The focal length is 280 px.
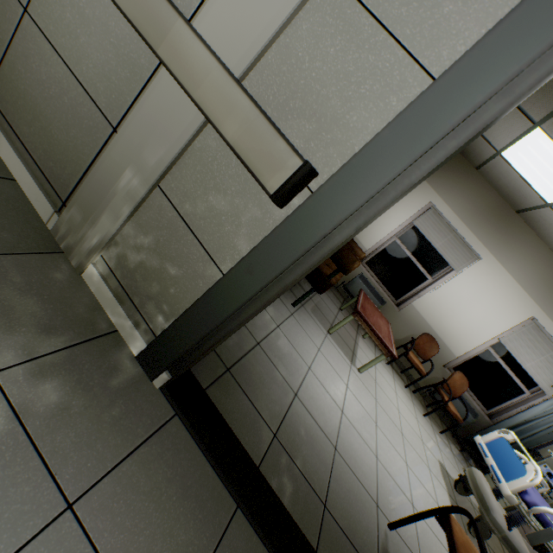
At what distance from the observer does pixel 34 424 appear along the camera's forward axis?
921 millimetres

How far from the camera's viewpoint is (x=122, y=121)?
1.24 meters

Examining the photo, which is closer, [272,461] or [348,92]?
[348,92]

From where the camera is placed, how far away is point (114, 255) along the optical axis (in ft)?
4.45

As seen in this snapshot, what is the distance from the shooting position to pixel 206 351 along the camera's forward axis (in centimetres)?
124

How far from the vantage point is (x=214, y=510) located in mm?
1180

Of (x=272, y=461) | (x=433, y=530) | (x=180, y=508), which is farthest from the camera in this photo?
(x=433, y=530)

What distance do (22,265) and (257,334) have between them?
1579mm

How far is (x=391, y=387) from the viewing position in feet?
14.4

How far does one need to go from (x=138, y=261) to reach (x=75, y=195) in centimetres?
47

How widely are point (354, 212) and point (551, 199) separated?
178 inches

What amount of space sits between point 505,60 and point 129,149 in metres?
1.36

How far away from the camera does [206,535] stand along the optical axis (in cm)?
110

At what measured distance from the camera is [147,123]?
117 cm

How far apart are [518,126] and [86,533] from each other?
4996 mm

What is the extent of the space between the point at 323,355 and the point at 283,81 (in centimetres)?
272

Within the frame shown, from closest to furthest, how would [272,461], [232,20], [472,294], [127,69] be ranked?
[232,20]
[127,69]
[272,461]
[472,294]

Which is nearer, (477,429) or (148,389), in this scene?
(148,389)

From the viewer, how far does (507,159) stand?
12.9ft

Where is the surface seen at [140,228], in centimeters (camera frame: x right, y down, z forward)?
(-63, -22, 129)

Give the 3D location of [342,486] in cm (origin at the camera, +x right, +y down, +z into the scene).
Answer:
(46, 146, 192)

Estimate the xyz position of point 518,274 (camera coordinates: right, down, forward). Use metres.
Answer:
(4.30, -0.04, 4.91)

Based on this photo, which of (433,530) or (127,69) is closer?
(127,69)
